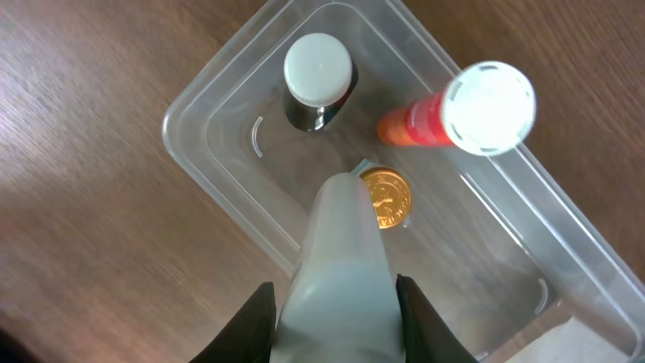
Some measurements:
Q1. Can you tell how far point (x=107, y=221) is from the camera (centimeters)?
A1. Approximately 27.0 cm

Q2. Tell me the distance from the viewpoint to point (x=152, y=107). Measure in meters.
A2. Approximately 0.258 m

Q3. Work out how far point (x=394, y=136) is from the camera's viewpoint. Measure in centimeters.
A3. Approximately 21.1 cm

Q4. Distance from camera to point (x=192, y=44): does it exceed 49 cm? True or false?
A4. False

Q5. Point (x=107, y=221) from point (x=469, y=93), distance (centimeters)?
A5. Approximately 28.4 cm

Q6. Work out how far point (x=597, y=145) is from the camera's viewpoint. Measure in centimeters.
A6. Approximately 26.2 cm

